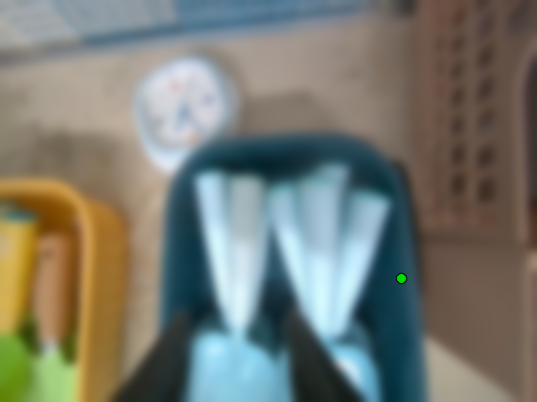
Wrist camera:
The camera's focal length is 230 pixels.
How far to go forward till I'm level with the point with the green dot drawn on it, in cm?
around 4.7 cm

